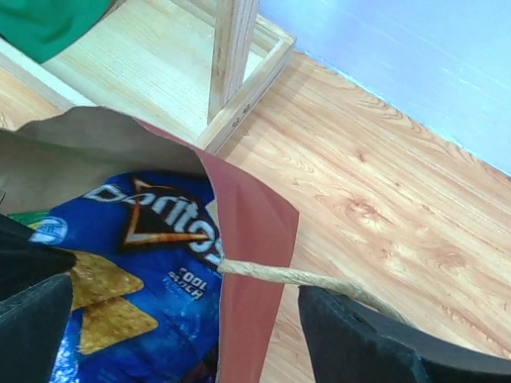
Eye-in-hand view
To line up with the wooden post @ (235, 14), the gripper must shift right.
The depth of the wooden post is 12.2 inches.
